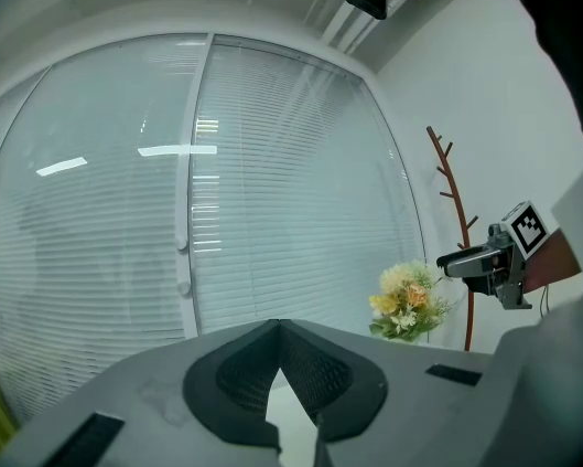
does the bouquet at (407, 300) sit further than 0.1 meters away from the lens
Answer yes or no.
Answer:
yes
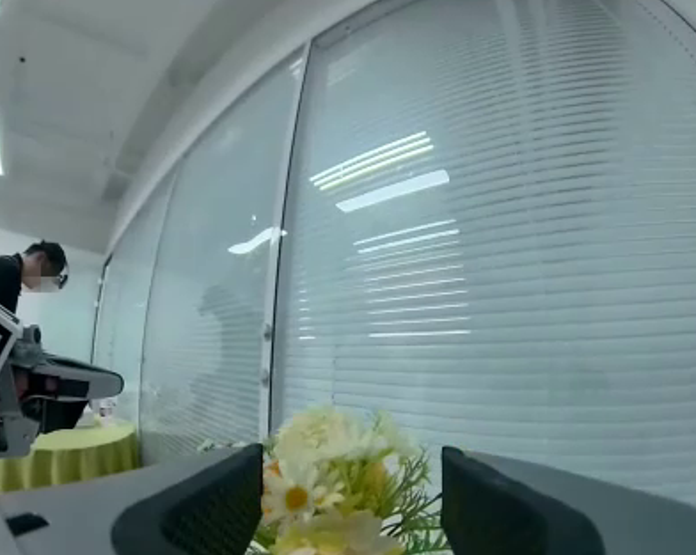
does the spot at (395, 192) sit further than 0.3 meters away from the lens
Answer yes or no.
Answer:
yes
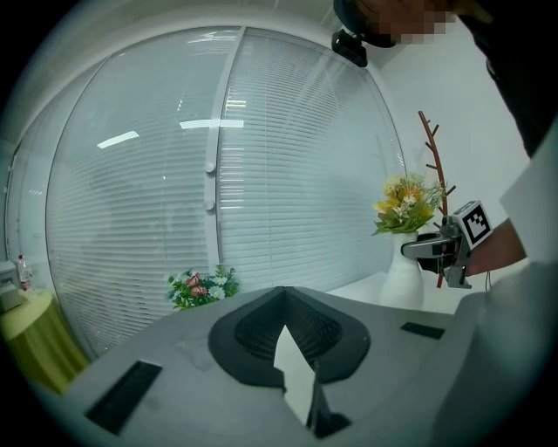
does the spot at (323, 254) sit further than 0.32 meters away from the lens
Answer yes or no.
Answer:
yes
